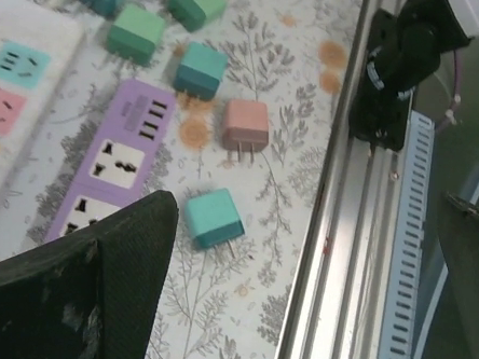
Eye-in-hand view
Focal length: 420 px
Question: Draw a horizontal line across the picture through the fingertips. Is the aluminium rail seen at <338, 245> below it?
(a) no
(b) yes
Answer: b

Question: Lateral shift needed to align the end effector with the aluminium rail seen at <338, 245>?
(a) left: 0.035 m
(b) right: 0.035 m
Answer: b

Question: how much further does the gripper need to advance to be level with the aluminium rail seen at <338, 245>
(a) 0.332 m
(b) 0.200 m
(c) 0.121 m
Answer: c

